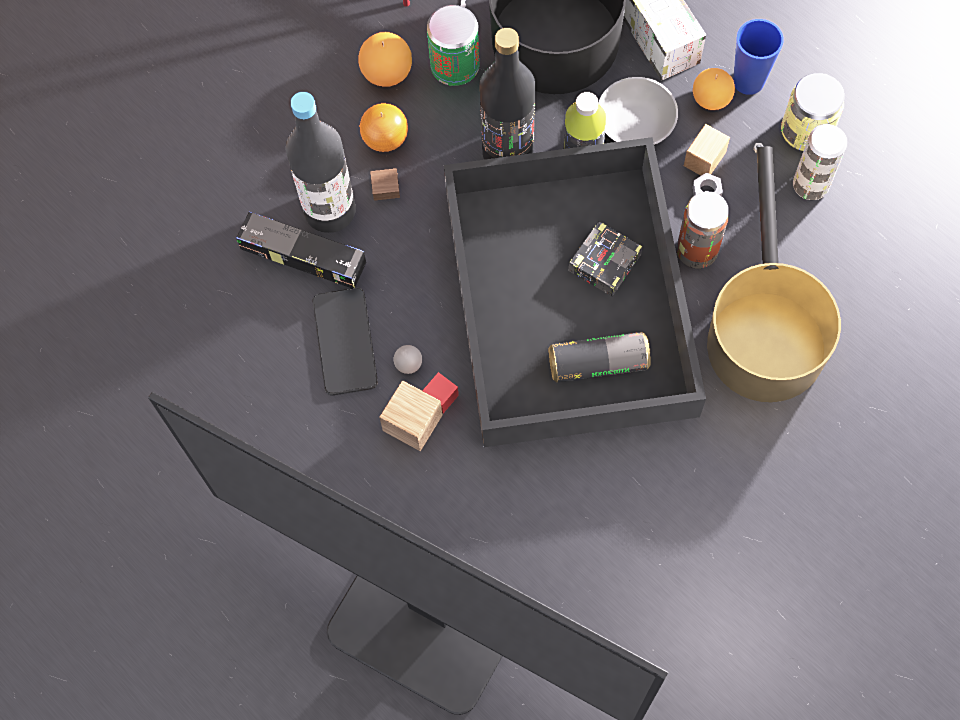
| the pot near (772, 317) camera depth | 2.13 m |
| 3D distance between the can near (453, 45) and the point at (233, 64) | 0.36 m |
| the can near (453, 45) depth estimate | 2.18 m |
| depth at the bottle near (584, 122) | 2.12 m |
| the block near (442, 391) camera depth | 2.07 m |
